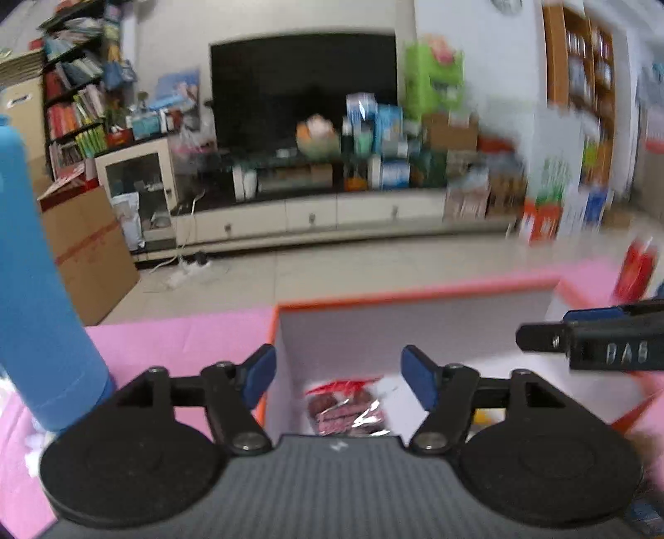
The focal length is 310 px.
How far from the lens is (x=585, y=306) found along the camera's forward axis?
23.3 cm

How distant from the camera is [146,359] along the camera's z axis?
30.8 cm

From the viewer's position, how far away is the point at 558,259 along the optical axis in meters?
1.392

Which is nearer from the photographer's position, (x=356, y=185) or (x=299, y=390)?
(x=299, y=390)

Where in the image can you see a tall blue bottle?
(37, 290)

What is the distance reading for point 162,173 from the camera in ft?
4.322

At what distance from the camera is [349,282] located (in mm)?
1262

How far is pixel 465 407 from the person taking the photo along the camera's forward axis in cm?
7.3

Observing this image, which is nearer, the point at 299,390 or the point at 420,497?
the point at 420,497

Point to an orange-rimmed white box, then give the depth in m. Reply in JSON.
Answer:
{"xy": [415, 299], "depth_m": 0.256}

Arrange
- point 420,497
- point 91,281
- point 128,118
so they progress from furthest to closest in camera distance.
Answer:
point 128,118
point 91,281
point 420,497

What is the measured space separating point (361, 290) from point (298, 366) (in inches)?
37.20

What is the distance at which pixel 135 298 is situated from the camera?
3.872 ft

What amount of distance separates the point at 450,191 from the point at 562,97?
1.617 meters

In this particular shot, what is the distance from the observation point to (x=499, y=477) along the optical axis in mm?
44

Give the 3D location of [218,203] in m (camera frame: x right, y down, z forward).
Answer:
(-0.590, -0.345, 1.376)

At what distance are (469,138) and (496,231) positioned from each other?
1.910ft

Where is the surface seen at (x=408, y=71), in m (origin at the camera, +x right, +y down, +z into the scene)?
(0.414, -1.266, 1.589)

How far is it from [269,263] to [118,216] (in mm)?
858

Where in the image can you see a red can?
[635, 270]
